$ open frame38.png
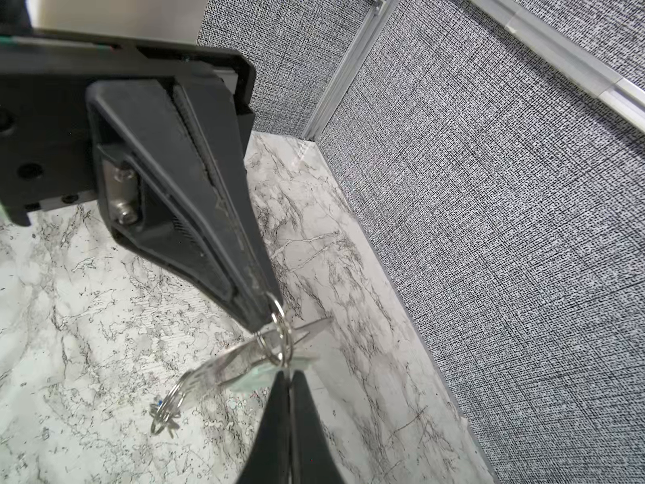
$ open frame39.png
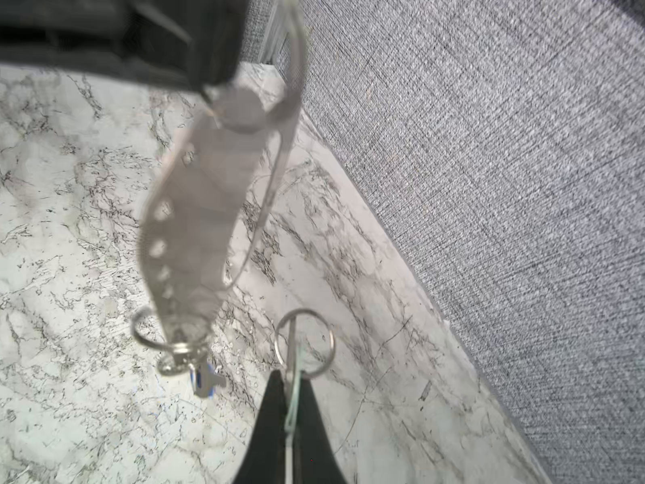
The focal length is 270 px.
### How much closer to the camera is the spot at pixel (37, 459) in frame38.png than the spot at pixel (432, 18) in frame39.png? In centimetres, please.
26.3 cm.

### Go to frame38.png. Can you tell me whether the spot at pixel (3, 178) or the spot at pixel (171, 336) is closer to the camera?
The spot at pixel (3, 178).

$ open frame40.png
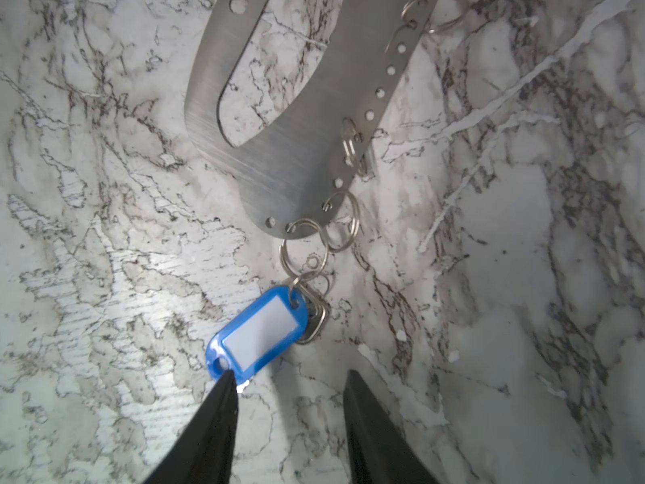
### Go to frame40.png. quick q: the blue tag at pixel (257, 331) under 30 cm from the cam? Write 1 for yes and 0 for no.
1

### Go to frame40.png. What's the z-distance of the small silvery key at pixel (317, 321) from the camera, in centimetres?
11.7 cm.

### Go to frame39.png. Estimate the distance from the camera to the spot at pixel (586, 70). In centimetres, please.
41.0 cm.

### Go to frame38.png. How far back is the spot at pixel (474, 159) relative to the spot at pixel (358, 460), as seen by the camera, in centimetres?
15.6 cm.

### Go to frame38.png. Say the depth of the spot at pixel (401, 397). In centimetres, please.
53.0 cm.

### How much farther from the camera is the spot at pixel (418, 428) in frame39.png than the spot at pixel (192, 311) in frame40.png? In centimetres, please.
34.4 cm.

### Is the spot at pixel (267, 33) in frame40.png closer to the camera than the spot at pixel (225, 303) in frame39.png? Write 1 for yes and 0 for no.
1

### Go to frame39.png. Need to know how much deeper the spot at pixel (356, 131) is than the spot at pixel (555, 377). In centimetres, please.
13.9 cm.

